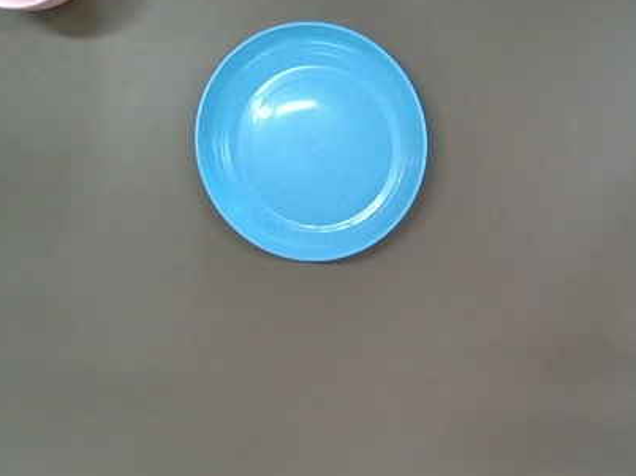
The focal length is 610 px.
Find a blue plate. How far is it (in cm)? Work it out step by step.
Position in the image: (312, 141)
Edges: (311, 22), (311, 261)
Apparent span = 261 − 22 = 239 px
Physical span ≈ 20.2 cm
Distance from the camera = focal length × physical span ÷ apparent span = 610 × 20.2 ÷ 239 = 51.6 cm
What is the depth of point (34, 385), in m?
0.595
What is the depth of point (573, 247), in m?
0.560
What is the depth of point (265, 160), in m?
0.544
